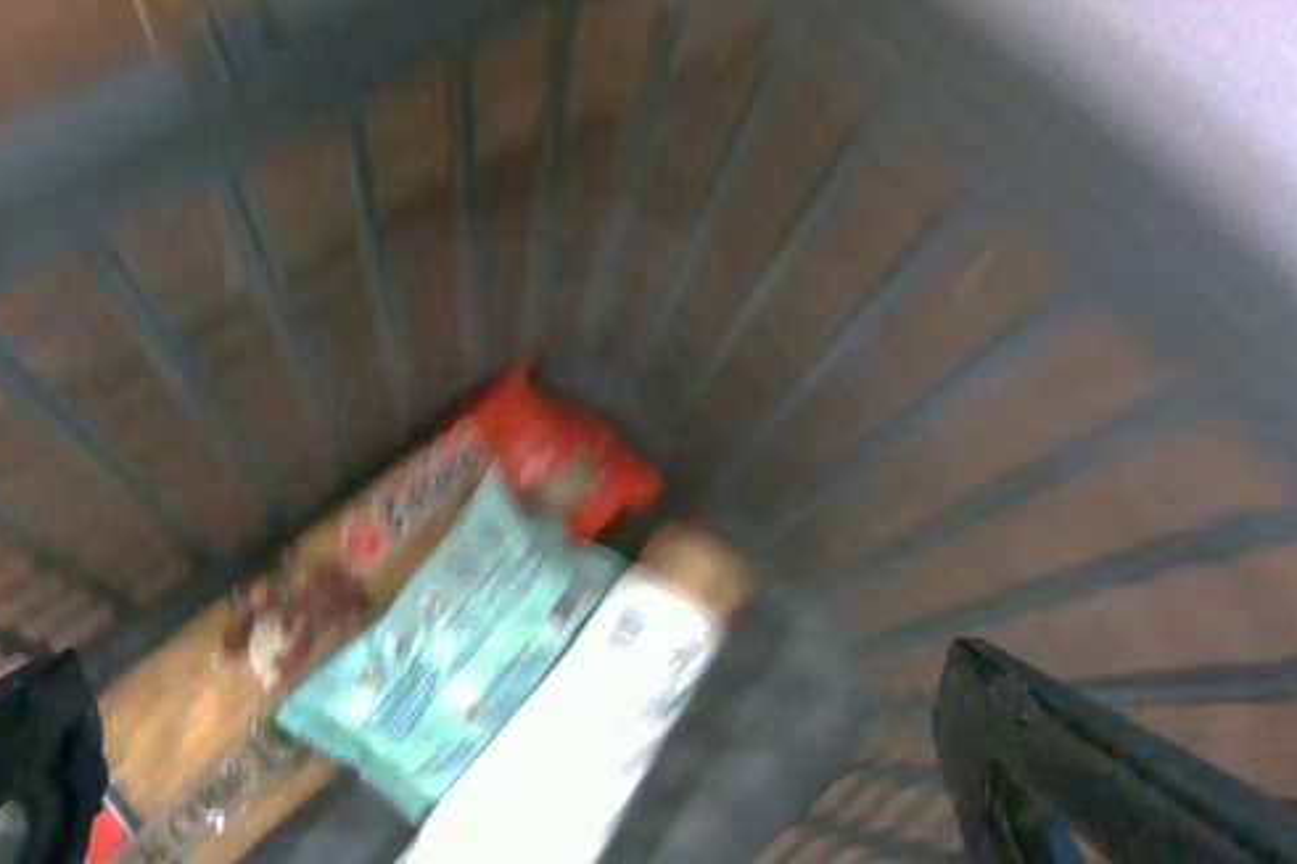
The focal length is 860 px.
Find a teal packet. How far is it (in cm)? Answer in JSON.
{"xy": [405, 704], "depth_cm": 34.0}
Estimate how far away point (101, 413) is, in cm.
24.5
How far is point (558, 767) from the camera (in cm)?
34.4
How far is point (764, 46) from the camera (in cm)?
24.5
